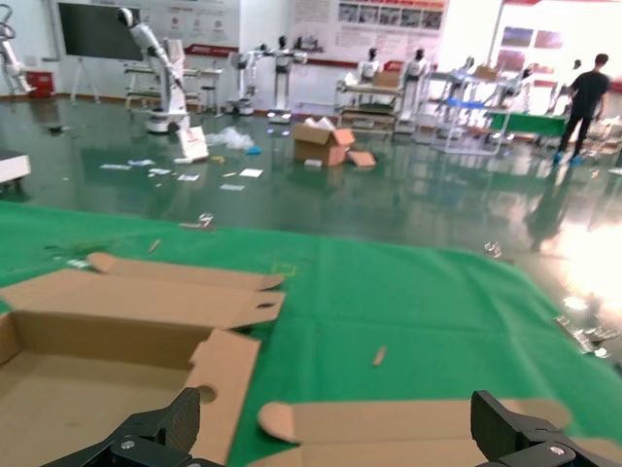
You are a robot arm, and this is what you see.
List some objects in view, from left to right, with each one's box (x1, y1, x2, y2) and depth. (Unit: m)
open cardboard box: [0, 269, 285, 467], 0.412 m
red box: [26, 71, 54, 98], 5.421 m
black display board: [58, 3, 142, 60], 5.249 m
white humanoid robot: [118, 8, 190, 133], 4.673 m
clear plastic bag: [206, 126, 255, 151], 4.632 m
white humanoid robot: [225, 44, 267, 116], 5.631 m
white paper sheet: [239, 168, 263, 178], 3.660 m
open cardboard box: [251, 399, 622, 467], 0.360 m
white humanoid robot: [264, 36, 307, 125], 5.655 m
open cardboard box: [293, 124, 356, 166], 3.959 m
white humanoid robot: [358, 48, 381, 85], 5.384 m
white humanoid robot: [399, 49, 430, 125], 5.251 m
white humanoid robot: [436, 56, 476, 139], 5.152 m
white humanoid robot: [498, 64, 535, 113], 5.043 m
white humanoid robot: [547, 59, 582, 115], 5.047 m

